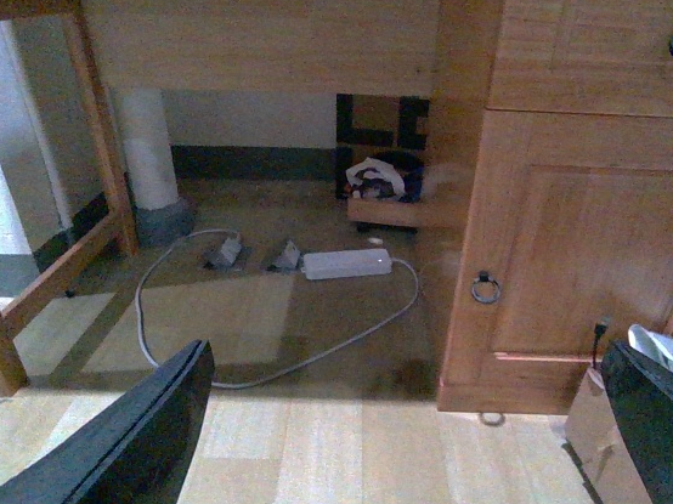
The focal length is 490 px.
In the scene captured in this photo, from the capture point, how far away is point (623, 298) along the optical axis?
0.680 m

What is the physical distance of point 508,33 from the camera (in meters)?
0.512

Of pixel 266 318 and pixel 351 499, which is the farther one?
pixel 266 318

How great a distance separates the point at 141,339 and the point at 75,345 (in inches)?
4.66

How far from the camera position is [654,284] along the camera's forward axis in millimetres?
665

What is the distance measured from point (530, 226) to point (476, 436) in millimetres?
348

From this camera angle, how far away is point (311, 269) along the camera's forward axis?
1.098m

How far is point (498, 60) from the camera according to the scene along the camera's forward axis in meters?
0.528

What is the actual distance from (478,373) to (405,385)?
0.436 ft

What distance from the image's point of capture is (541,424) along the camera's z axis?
2.509ft

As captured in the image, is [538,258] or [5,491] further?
[538,258]

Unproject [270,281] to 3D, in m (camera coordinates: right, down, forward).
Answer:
(-0.148, 0.065, 1.100)

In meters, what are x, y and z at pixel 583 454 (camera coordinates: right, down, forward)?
(0.370, 0.304, 0.706)

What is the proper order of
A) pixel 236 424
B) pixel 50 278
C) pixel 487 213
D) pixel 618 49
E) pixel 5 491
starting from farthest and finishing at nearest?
pixel 50 278 > pixel 236 424 > pixel 487 213 > pixel 618 49 > pixel 5 491

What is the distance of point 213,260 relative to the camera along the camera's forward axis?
3.825ft

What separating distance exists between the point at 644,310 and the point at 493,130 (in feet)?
1.203

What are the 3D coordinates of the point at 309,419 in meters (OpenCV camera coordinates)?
(-0.044, 0.274, 0.796)

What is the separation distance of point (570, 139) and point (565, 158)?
0.99 inches

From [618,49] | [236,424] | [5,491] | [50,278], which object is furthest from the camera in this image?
[50,278]

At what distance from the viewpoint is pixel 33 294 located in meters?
0.952

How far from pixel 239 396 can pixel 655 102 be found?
0.743 metres

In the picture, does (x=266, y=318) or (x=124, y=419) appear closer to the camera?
(x=124, y=419)

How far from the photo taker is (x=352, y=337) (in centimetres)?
94.4
